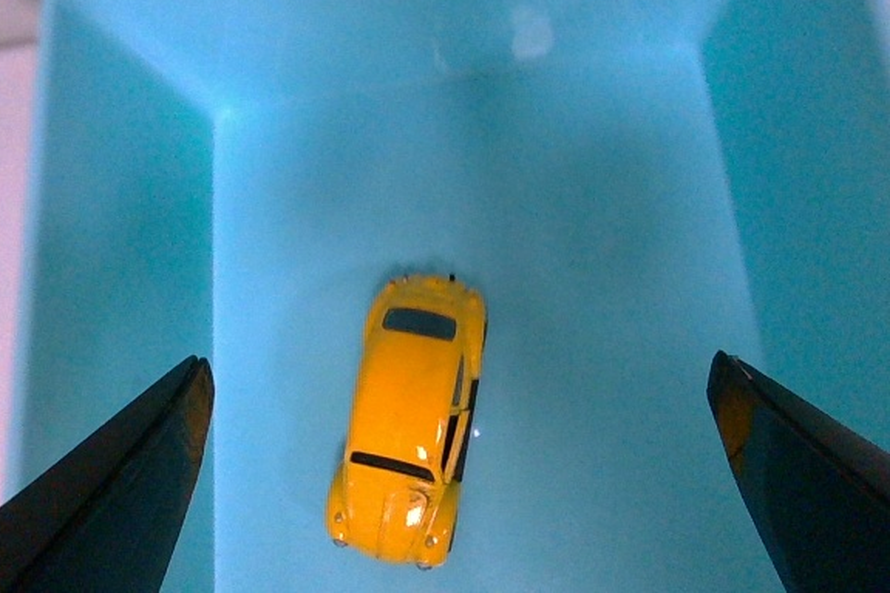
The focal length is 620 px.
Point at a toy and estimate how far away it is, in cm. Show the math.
Position in the image: (410, 437)
Endpoints: (383, 561), (430, 275)
Size in the image = sqrt((430 - 383)**2 + (561 - 275)**2) = 290 px
True size ~ 9.8 cm
Depth = focal length * true size / size in the image = 620 * 9.8 / 290 = 21.0 cm
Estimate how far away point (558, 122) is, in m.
0.255
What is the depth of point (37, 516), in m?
0.066
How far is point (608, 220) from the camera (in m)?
0.243
